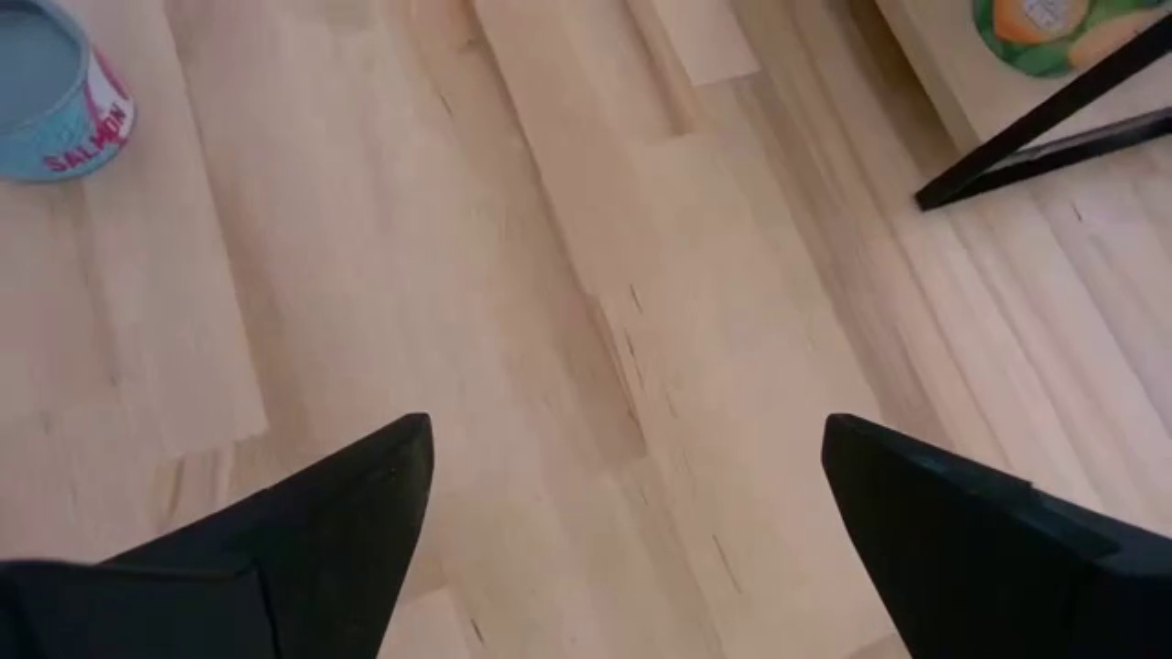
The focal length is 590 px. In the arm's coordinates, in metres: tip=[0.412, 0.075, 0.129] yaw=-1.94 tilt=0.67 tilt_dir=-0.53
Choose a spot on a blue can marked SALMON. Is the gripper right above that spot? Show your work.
Blue can marked SALMON: at (66, 107)
Where the gripper would land: (566, 480)
Gap right in the image ≈ -0.194 m
Gap up in the image ≈ 0.132 m
Image right, in the arm's axes = (cos(yaw), sin(yaw)) = (cos(-1.94), sin(-1.94)) = (-0.361, -0.933)
Image up, in the arm's axes = (-sin(yaw), cos(yaw)) = (0.933, -0.361)
Move = gap right × image right + gap up × image up = -0.194 × (-0.361, -0.933) + 0.132 × (0.933, -0.361) = (0.193, 0.133) m
Target = tip + move = (0.412, 0.075) + (0.193, 0.133) = (0.605, 0.208) m
Distance to move = √(0.193² + 0.133²) = 0.234 m
Lined up (within 0.02 m)? 0.234 ≥ 0.02, so no
